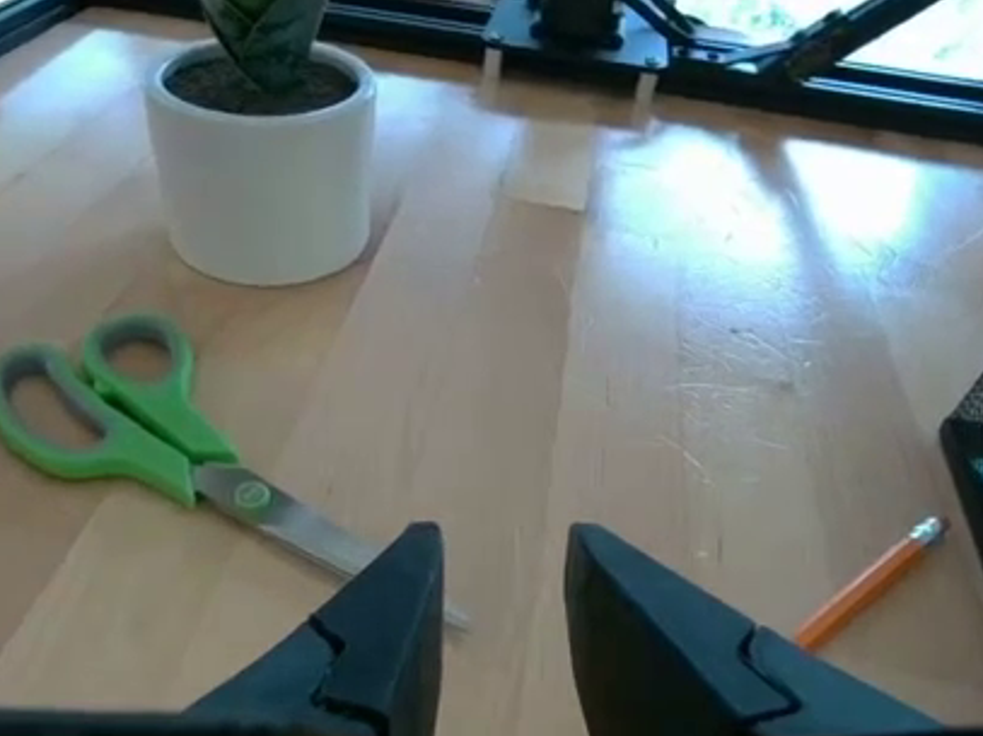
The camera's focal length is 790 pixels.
Suppose the wrist-camera picture is spun 180 degrees. Of the scissors or the white-potted plant, which ends up closer to the image's bottom?
(1) the white-potted plant
(2) the scissors
1
Suppose a sheet of paper hides the photo's left half. Would most of the scissors be hidden?
(1) yes
(2) no
1
If you convert top-origin pixel y to y-up coordinates using y' = height - y, which has the larger y', the white-potted plant or the scissors?
(1) the white-potted plant
(2) the scissors
1
